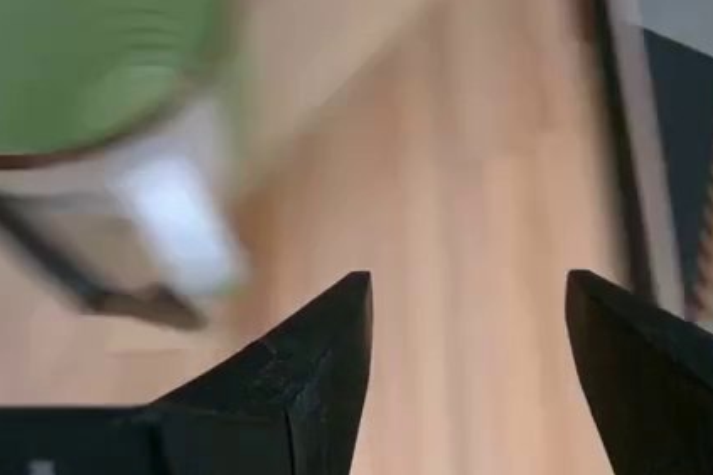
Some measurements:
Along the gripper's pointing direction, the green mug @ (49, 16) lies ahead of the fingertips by 0.077 meters.
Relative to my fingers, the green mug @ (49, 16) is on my left.
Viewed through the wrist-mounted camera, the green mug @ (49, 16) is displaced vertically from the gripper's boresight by 0.050 meters up.
